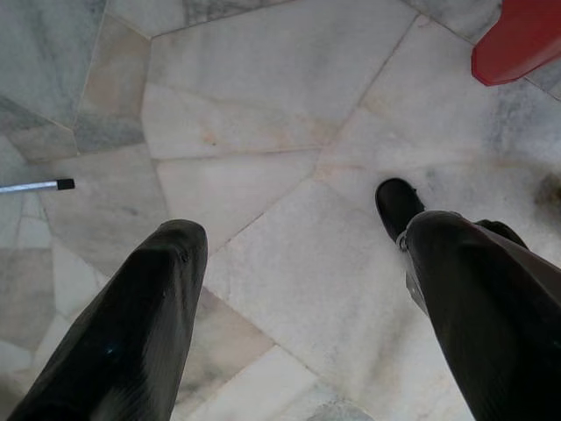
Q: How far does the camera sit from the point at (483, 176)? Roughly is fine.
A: 588 mm
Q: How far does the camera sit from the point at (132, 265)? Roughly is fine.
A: 71 mm
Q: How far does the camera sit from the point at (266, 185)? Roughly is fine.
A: 659 mm
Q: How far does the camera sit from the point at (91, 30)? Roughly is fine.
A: 681 mm
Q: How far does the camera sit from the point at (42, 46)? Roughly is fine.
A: 713 mm
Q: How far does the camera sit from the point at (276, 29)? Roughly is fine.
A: 609 mm
